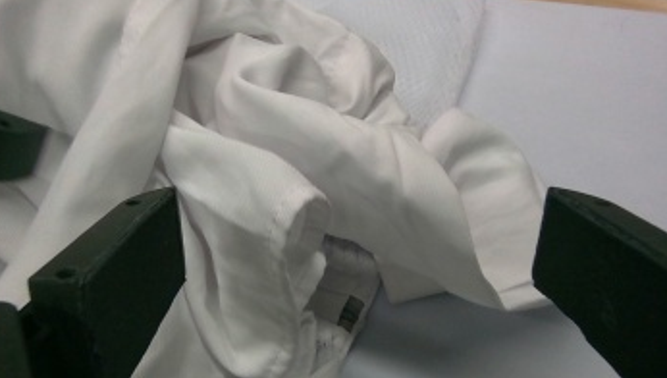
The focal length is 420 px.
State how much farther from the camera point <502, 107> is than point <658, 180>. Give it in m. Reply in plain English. Point <502, 107> is 0.049 m farther back.
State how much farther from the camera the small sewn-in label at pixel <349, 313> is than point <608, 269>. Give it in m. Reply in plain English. The small sewn-in label at pixel <349, 313> is 0.093 m farther back.
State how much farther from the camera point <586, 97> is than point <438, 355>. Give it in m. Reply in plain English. Point <586, 97> is 0.106 m farther back.
